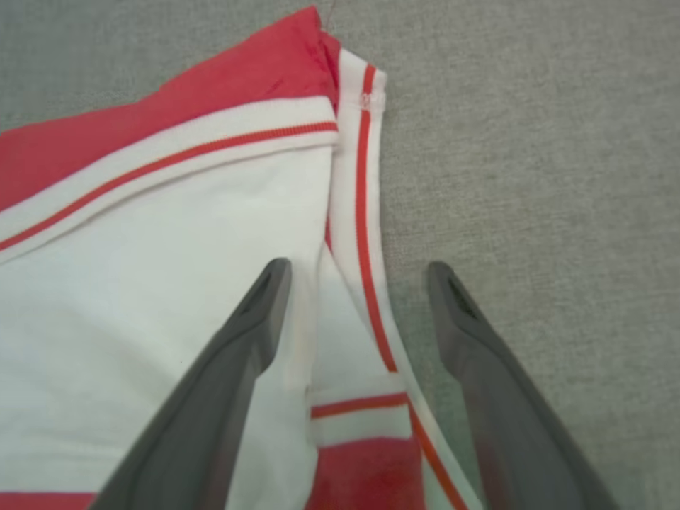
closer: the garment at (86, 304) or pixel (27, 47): The garment at (86, 304)
